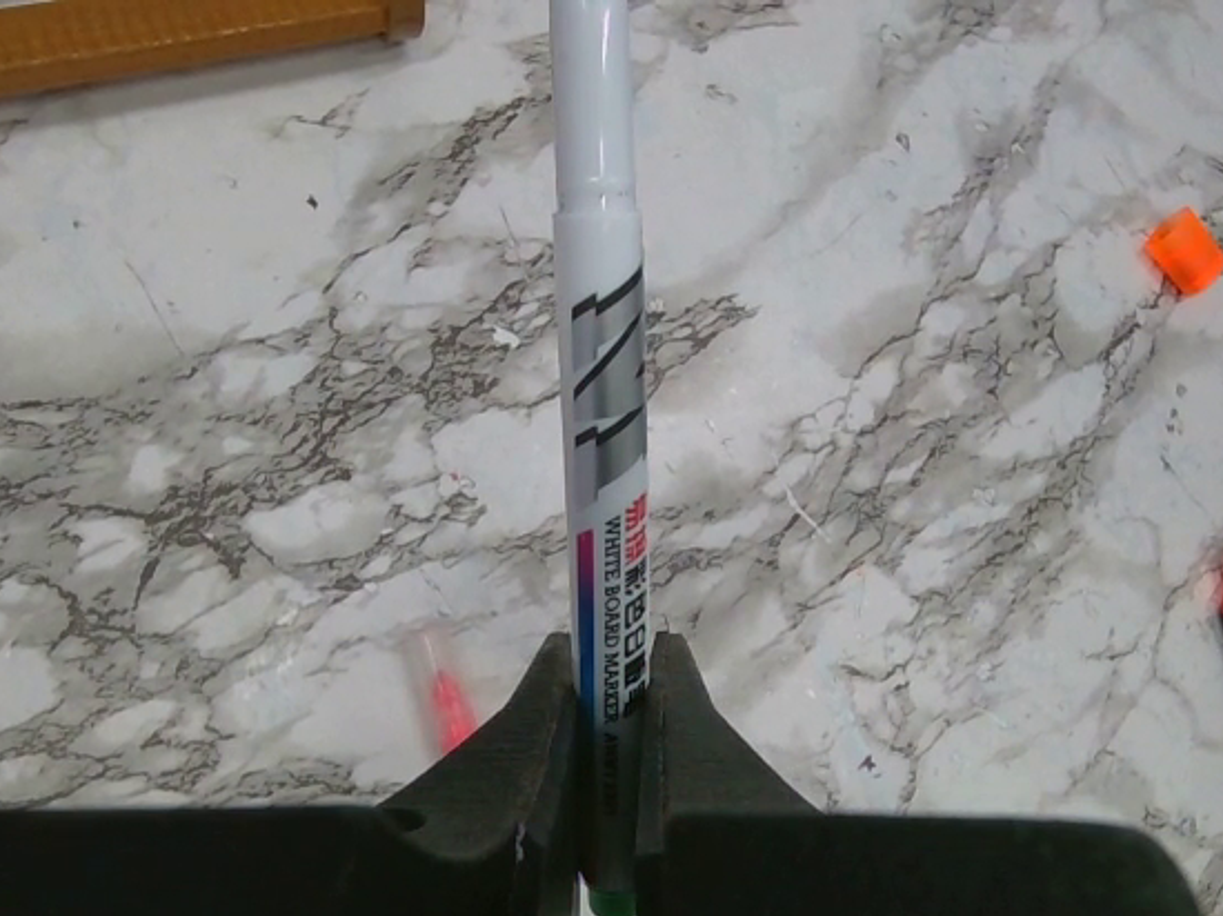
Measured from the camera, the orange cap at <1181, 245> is 0.373 m away.
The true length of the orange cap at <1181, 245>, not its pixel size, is 0.034 m.
